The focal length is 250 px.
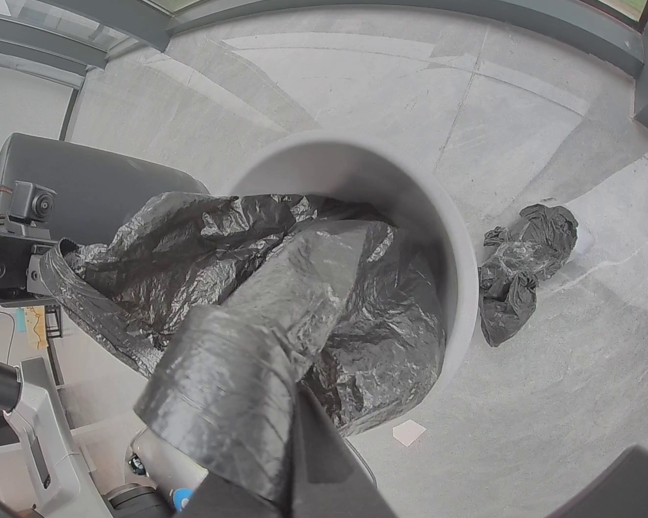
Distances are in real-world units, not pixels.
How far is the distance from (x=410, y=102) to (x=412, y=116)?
0.03 metres

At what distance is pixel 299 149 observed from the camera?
17.7 centimetres

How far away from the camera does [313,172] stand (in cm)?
20.1

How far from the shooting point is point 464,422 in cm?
32.8

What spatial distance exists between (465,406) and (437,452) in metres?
0.10

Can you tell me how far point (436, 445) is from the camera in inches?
13.52

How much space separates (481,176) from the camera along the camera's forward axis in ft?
1.08

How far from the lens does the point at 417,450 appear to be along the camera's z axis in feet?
1.17

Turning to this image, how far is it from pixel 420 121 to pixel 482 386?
406 millimetres

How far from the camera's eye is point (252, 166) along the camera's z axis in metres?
0.19

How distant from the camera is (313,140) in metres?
0.17

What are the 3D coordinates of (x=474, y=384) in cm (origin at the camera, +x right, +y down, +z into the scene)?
(22.5, 18.2, 32.8)

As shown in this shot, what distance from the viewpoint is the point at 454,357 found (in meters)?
0.13

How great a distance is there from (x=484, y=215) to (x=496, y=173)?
0.210 ft

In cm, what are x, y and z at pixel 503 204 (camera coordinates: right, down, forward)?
(25.4, -7.3, 31.7)

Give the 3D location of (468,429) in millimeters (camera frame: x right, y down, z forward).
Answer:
(231, 259, 325)

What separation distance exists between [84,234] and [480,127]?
638 millimetres
